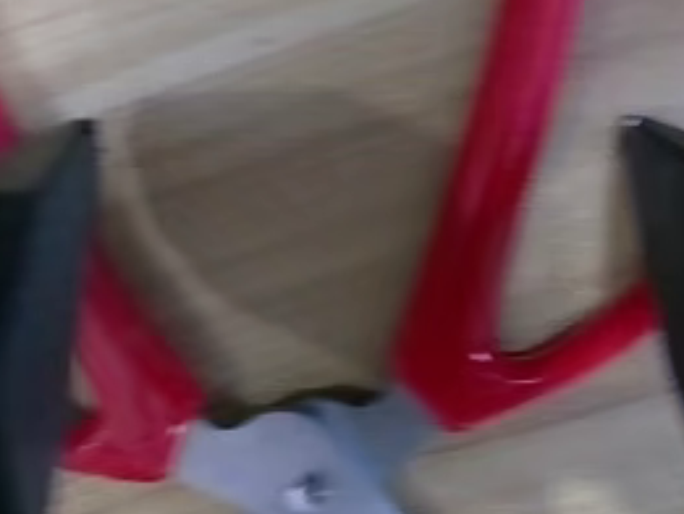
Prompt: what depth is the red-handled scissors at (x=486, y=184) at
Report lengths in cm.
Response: About 12.3 cm from the camera.

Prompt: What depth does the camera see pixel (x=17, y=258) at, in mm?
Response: Roughly 92 mm from the viewpoint.

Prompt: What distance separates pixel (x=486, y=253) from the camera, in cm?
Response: Depth: 12.6 cm.

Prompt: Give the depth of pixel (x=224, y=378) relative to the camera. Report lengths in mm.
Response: That's 135 mm.

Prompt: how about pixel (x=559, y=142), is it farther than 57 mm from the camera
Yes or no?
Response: yes

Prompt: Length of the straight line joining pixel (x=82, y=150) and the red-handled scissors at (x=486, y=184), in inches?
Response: The distance is about 1.9 in.

